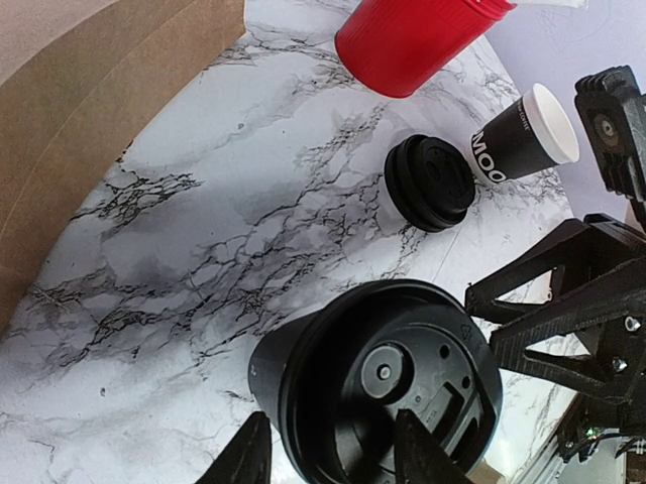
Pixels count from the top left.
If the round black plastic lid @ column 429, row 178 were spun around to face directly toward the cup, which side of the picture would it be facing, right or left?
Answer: right
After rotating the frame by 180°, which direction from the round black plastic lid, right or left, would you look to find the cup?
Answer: left
